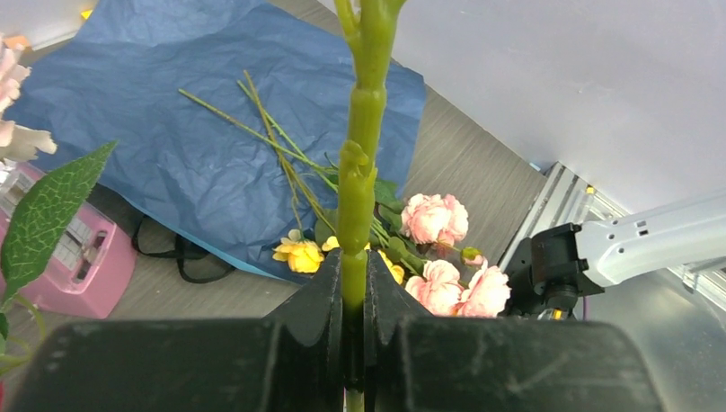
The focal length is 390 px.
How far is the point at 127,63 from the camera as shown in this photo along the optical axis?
57.7 cm

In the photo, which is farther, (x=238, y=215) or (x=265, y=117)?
(x=265, y=117)

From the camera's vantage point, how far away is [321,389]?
64 millimetres

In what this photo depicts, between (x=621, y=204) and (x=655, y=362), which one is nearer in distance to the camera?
(x=655, y=362)

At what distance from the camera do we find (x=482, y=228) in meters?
0.62

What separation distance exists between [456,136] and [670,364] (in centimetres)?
49.0

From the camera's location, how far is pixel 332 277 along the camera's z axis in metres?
0.11

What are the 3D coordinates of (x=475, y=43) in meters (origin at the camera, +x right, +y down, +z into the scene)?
(0.203, -0.292, 0.700)

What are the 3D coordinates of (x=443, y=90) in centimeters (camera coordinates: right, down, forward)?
(15.6, -22.5, 75.8)

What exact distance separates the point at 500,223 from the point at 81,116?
615 millimetres

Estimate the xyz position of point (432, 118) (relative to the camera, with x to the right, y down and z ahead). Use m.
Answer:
(0.128, -0.161, 0.716)

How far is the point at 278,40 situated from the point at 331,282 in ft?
2.24

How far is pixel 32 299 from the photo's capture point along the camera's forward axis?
0.38m

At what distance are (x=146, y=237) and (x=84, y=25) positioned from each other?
35.9cm

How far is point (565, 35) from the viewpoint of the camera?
0.61 metres

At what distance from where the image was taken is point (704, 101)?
1.825 ft

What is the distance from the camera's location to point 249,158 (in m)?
0.56

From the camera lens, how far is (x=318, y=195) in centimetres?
55.0

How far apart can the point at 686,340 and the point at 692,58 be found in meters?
0.43

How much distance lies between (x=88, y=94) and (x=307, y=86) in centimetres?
31.2

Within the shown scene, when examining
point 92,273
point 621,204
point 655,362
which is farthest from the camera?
point 621,204

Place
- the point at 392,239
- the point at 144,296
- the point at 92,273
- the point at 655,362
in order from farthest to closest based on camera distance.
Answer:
1. the point at 655,362
2. the point at 392,239
3. the point at 144,296
4. the point at 92,273
